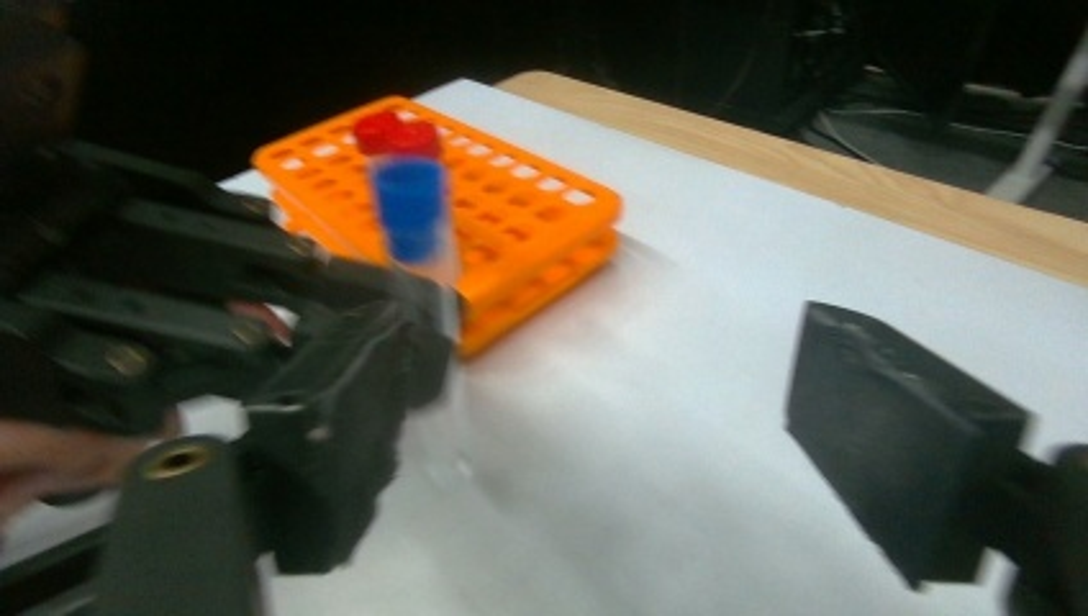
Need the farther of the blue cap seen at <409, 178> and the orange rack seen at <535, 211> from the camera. the orange rack
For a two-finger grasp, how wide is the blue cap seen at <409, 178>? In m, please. approx. 0.012 m
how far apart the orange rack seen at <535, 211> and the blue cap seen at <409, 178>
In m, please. approx. 0.184 m
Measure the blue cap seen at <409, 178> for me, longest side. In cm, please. approx. 2.2 cm
